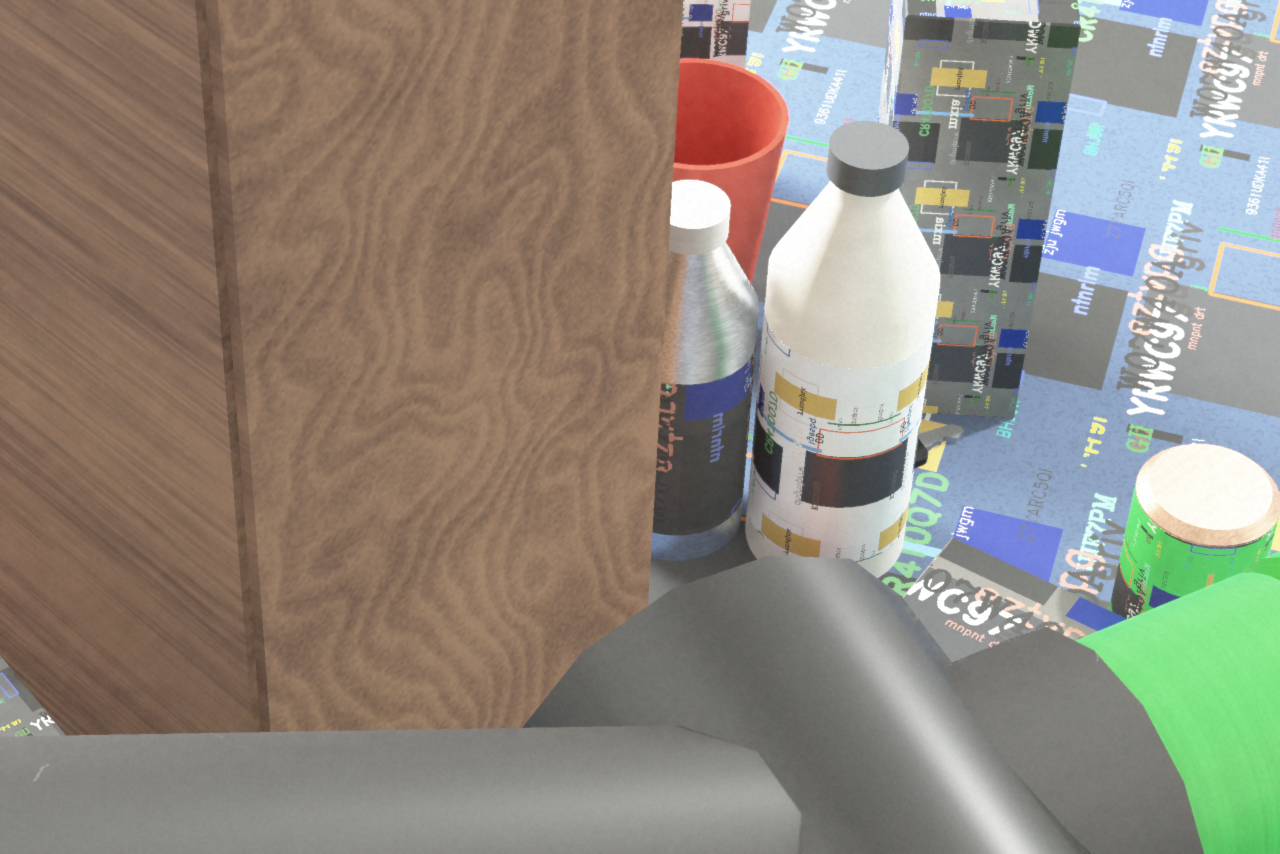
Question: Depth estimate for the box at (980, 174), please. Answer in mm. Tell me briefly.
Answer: Approximately 1195 millimeters.

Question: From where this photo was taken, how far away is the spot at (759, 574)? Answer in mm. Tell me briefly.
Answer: Roughly 639 millimeters from the viewpoint.

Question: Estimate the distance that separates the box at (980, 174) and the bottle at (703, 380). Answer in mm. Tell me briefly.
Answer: approx 151 millimeters

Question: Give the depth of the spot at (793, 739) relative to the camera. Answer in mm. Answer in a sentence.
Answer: It's roughly 604 millimeters from the lens.

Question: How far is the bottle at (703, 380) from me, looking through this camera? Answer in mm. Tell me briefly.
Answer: Depth: 1147 millimeters.

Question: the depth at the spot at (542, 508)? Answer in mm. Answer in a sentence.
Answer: That's 1028 millimeters.

